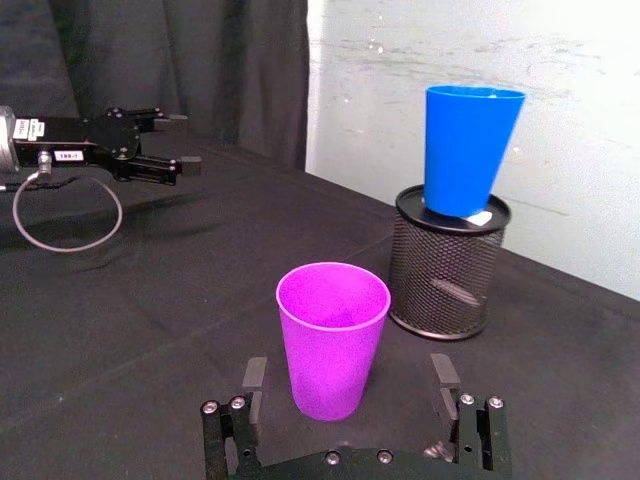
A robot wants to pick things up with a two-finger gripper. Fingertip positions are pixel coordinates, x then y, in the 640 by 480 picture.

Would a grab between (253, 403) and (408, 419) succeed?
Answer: No

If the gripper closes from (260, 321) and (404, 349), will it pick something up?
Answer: Yes

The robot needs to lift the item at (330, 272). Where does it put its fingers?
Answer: [[259, 328], [402, 340]]

